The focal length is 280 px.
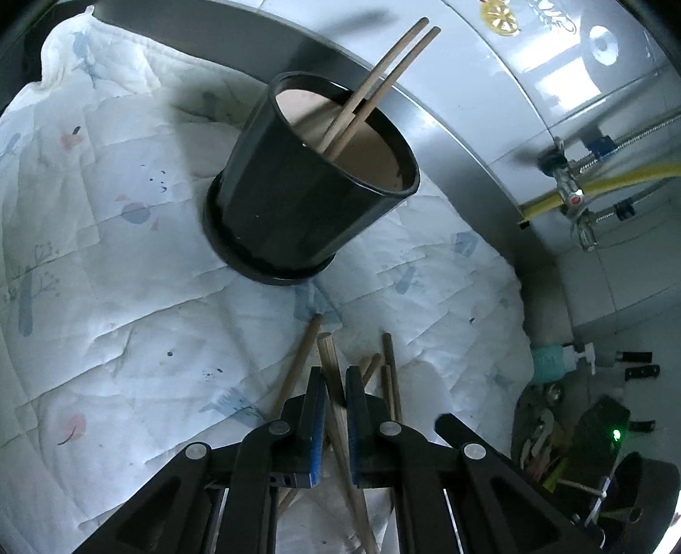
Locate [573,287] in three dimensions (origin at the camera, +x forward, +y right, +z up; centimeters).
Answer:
(42.2, 48.3, -0.8)

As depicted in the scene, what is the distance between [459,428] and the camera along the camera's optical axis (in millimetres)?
173

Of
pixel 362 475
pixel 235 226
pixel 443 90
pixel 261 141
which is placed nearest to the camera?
pixel 362 475

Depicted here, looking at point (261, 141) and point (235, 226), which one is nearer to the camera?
point (261, 141)

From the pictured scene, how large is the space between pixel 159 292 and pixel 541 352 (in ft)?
1.825

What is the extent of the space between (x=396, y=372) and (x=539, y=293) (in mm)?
450

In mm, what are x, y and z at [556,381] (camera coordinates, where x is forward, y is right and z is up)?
(512, 564, -254)

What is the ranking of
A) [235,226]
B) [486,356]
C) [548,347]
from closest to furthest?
1. [235,226]
2. [486,356]
3. [548,347]

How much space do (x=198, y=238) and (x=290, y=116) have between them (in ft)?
0.335

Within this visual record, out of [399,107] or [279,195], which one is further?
[399,107]

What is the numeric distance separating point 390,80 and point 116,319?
236 mm

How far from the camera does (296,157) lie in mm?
111

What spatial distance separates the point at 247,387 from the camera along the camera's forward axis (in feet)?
0.511

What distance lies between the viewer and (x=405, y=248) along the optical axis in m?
0.308

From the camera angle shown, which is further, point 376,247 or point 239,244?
point 376,247

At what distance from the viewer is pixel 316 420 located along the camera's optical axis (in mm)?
84

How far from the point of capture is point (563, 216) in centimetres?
36.2

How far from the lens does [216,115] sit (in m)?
0.219

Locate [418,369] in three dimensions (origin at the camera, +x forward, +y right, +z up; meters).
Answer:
(0.250, 0.076, -0.089)

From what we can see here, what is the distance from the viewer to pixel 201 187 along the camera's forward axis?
18.8 cm

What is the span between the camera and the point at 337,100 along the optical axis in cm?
16.4

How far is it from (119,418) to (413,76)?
1.213ft

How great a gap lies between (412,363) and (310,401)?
180mm
